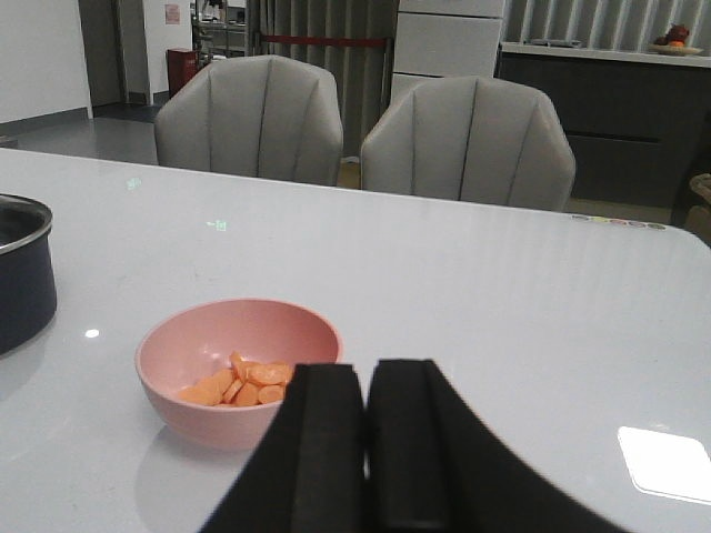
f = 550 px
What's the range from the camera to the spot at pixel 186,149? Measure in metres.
1.36
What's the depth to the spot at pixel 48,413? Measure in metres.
0.38
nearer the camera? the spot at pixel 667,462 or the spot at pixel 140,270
spot at pixel 667,462
